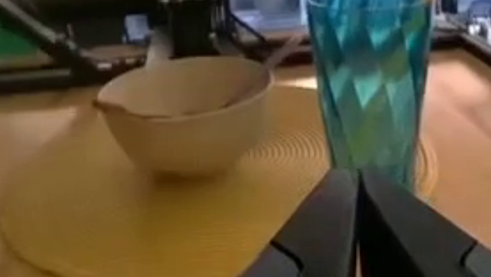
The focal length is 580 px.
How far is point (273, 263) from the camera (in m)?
0.070
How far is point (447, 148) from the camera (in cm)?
50.1
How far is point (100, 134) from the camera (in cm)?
55.4
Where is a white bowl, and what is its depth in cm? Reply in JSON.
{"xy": [160, 102], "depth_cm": 54.0}
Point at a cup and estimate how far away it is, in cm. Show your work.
Location: (364, 146)
Opposite edges: (317, 78), (425, 87)
Apparent size = √((425 - 317)² + (87 - 78)²) = 108 px
Actual size ≈ 6.7 cm
Distance = focal length × actual size / apparent size = 580 × 6.7 / 108 = 36.0 cm
